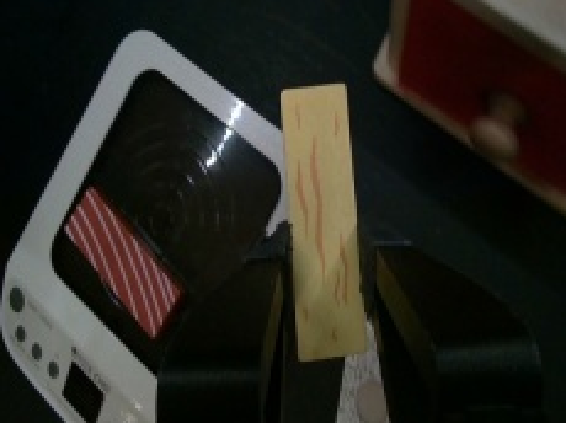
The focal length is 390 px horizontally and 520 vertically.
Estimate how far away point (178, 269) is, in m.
0.231
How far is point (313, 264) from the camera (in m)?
0.134
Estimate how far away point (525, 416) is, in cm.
7.2
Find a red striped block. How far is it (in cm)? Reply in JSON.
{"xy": [124, 264], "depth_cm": 22.9}
